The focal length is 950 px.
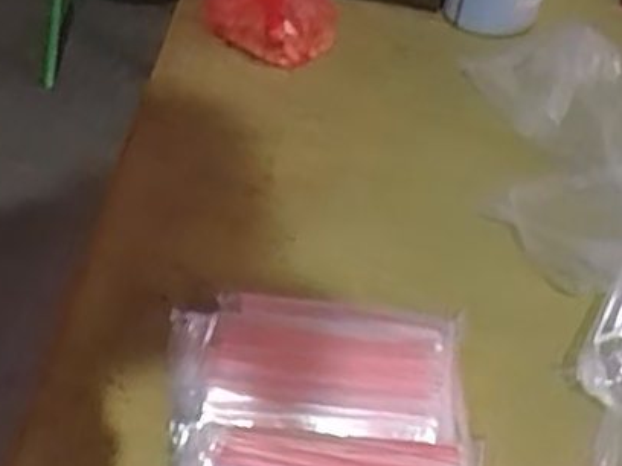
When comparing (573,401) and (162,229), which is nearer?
(573,401)

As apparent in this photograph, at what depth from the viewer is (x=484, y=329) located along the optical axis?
782mm

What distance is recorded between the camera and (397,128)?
0.95 metres

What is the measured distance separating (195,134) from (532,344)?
37.0 cm

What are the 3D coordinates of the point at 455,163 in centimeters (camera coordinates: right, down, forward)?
(13.1, -6.4, 91.4)

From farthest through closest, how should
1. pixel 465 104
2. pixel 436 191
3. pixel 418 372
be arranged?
pixel 465 104 → pixel 436 191 → pixel 418 372

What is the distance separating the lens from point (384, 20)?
3.487 ft

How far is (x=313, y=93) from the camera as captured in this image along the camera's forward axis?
3.252ft

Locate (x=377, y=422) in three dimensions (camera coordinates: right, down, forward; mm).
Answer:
(45, 131, 662)

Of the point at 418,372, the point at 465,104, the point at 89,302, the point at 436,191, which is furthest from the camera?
the point at 465,104

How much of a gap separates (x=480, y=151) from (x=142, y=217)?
32.4 centimetres

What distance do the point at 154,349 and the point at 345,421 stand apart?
16.4 centimetres

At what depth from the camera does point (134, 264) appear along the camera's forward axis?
0.80 metres

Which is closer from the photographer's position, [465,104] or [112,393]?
[112,393]

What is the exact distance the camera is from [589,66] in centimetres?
100.8

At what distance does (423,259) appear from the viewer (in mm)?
817

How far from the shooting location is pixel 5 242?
5.356 feet

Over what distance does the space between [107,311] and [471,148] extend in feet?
1.27

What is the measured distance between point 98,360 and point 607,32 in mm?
670

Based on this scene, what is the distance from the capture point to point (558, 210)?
2.832 ft

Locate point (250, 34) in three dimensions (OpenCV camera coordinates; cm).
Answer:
(-6.3, -20.3, 98.2)

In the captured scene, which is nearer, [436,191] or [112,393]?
[112,393]

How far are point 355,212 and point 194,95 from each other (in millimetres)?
211
